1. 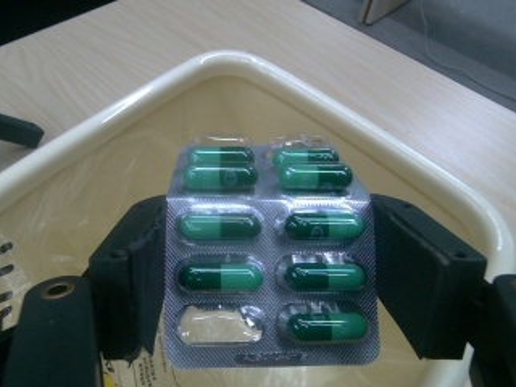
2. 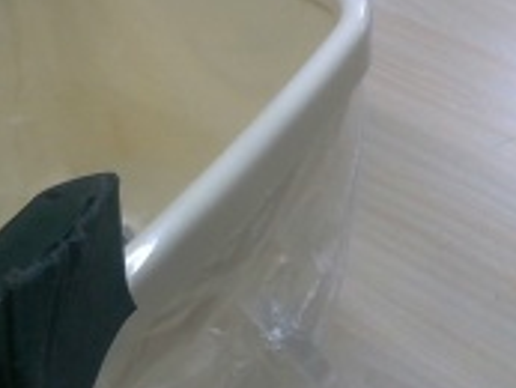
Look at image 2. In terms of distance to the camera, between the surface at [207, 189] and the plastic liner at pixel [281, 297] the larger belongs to the plastic liner at pixel [281, 297].
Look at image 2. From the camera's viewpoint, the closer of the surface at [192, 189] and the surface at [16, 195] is the surface at [192, 189].
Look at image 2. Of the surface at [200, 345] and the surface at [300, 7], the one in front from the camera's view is the surface at [200, 345].
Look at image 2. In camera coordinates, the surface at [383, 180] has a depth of 13.1 inches.
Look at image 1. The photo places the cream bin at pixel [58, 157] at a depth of 5.3 inches.
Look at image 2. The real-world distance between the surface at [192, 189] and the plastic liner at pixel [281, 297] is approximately 2.1 inches.
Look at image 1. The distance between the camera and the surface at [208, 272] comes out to 3.4 inches.
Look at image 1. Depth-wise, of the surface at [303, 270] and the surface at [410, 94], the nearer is the surface at [303, 270].
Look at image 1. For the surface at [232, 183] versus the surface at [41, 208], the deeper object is the surface at [41, 208].
